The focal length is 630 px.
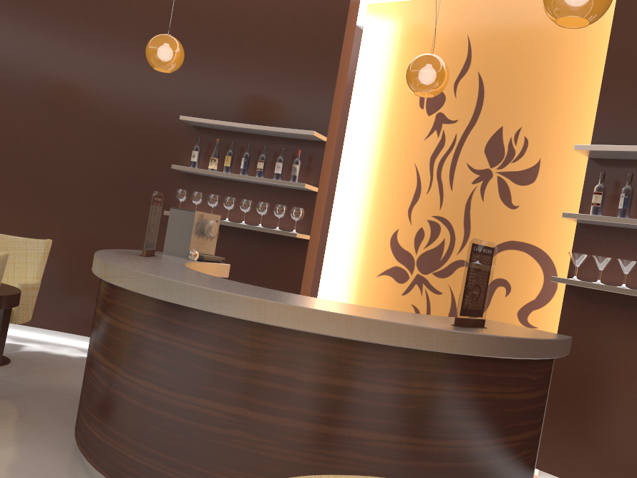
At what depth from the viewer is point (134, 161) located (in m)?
6.08

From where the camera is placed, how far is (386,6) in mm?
6262

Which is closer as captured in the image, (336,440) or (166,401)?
(336,440)

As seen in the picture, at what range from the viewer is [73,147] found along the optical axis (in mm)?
6121

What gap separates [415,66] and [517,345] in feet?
7.23

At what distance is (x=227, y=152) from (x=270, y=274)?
1.17 meters

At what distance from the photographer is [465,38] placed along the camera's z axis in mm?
5733

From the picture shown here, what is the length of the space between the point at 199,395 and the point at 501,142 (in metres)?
3.71

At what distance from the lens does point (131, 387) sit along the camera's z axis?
2.99 meters

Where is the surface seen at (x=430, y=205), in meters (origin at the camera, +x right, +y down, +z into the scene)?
(1.02, -0.31, 5.77)

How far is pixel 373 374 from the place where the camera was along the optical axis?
8.78ft

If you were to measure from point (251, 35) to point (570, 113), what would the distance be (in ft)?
9.50

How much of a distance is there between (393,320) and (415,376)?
0.26 meters

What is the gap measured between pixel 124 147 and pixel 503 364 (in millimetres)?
4418

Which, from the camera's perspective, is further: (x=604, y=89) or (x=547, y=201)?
(x=547, y=201)

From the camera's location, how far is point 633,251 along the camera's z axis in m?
3.99

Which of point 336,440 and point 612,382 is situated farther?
point 612,382

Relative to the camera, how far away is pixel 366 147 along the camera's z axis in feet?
20.4

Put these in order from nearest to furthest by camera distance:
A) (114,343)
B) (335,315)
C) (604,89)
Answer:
1. (335,315)
2. (114,343)
3. (604,89)

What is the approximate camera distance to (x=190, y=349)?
281 cm

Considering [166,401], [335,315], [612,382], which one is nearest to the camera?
[335,315]

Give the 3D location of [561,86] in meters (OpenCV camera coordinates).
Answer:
(1.99, -1.25, 5.19)

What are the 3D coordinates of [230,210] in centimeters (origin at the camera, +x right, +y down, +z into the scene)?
(-80, -26, 585)
